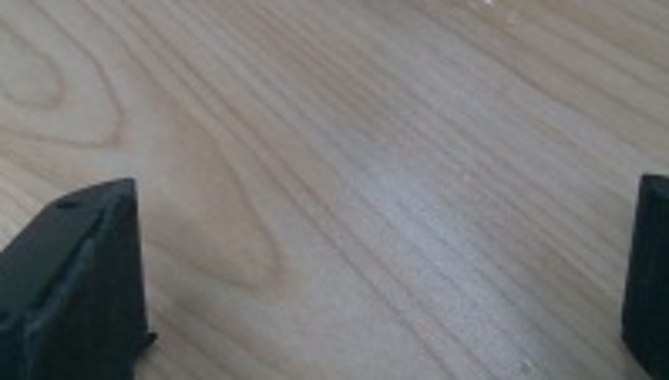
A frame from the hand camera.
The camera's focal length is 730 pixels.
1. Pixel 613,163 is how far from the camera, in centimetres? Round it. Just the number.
12
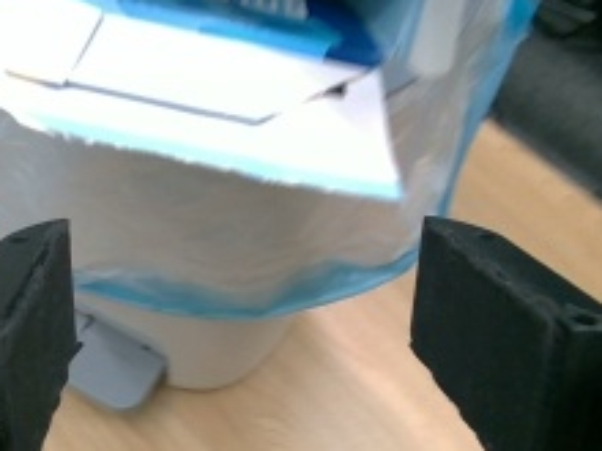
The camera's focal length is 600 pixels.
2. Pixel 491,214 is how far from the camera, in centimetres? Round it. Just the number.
48
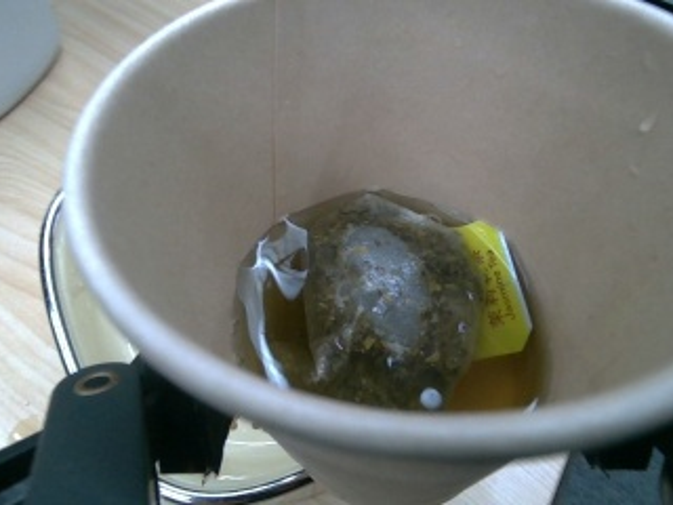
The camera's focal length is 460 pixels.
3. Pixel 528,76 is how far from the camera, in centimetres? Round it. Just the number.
9
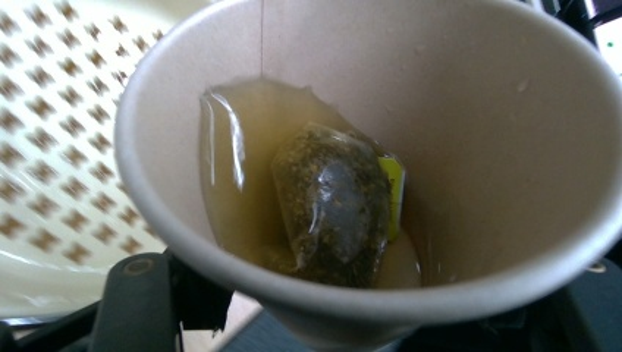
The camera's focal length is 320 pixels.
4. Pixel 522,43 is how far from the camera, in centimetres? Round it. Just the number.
8
